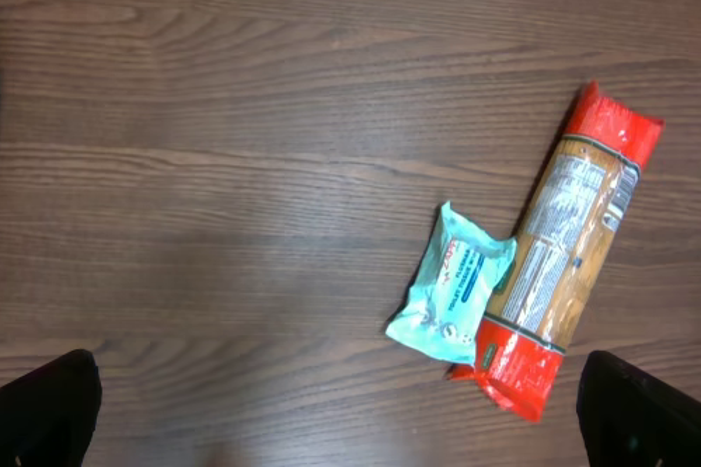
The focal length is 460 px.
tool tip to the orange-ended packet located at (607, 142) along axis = 32 cm.
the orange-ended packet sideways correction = 25 cm right.
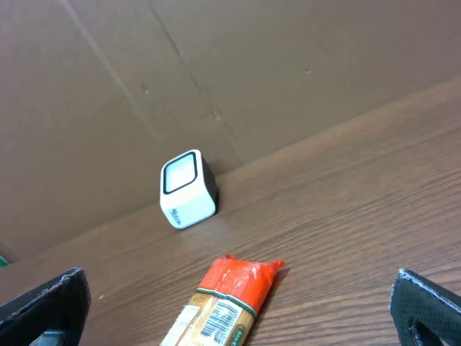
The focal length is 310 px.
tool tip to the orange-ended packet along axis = 13 cm.
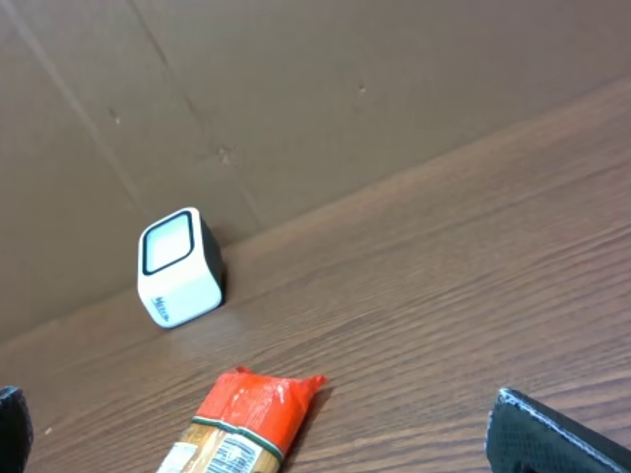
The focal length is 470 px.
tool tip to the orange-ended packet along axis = 14 cm.
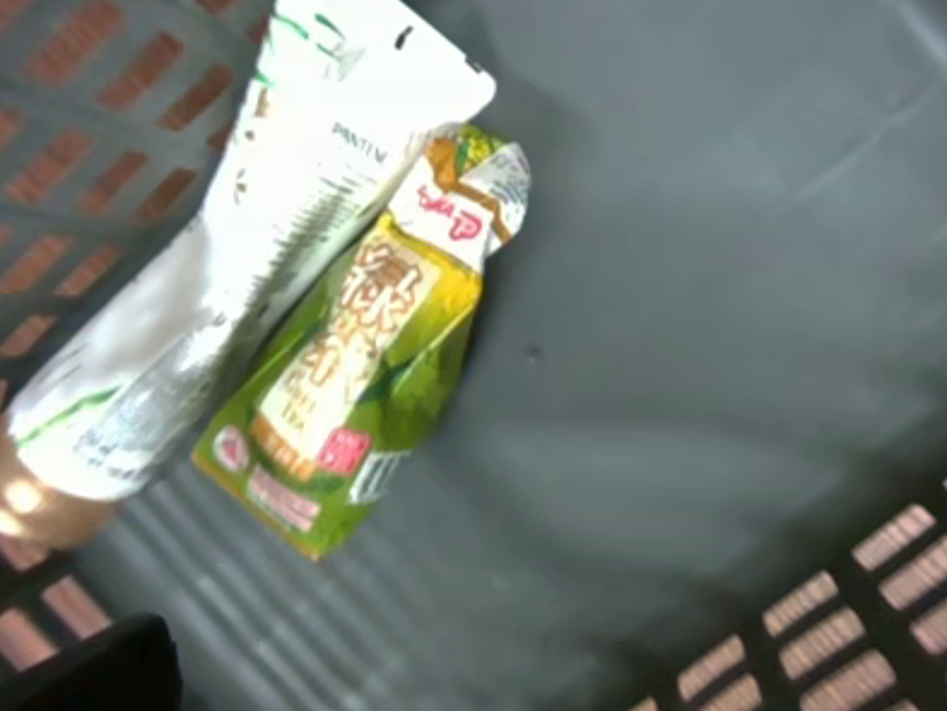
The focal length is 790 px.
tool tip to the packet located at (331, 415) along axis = 13 cm.
